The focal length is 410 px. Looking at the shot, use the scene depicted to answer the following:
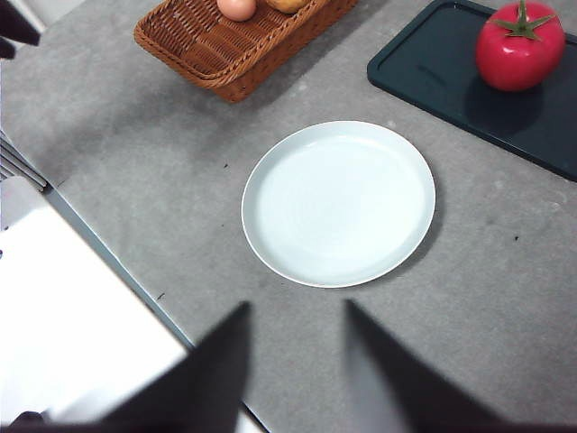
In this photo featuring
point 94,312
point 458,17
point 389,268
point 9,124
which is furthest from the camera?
point 9,124

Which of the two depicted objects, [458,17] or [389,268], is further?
[458,17]

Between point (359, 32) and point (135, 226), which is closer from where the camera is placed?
point (135, 226)

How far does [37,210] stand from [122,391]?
0.850 ft

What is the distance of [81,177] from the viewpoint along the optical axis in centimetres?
49.9

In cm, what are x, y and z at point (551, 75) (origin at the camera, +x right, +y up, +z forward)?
(26.1, 14.3, 41.7)

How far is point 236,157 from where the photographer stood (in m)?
0.462

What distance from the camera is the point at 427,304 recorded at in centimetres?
33.8

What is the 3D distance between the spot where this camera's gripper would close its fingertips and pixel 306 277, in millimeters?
241

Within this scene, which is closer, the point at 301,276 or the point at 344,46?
the point at 301,276

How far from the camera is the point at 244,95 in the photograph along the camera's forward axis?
19.55 inches

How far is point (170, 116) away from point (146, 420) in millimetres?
496

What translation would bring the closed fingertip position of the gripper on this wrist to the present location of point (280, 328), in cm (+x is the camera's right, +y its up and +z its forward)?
(-1.4, -6.9, 23.2)

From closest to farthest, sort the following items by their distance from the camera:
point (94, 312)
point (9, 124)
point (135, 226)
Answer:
point (94, 312) → point (135, 226) → point (9, 124)

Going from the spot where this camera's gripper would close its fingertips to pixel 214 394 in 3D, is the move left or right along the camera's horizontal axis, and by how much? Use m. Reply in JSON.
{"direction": "left", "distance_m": 0.017}

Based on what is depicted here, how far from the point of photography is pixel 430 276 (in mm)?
349

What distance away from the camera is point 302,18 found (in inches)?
18.02

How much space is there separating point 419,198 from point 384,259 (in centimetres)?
6.9

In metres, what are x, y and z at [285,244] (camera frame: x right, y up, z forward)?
(-0.010, -0.028, 0.388)

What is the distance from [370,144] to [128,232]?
0.275 metres

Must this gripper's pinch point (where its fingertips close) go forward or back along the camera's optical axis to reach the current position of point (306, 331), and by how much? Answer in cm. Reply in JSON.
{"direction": "forward", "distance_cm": 22.6}

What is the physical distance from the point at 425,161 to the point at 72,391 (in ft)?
1.301

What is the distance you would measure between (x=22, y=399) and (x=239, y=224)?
0.258 m

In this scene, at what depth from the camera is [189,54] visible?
1.833 ft

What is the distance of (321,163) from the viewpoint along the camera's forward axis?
0.426 meters

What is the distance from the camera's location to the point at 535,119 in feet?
1.295

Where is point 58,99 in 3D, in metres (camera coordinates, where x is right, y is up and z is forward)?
(-0.341, 0.166, 0.586)
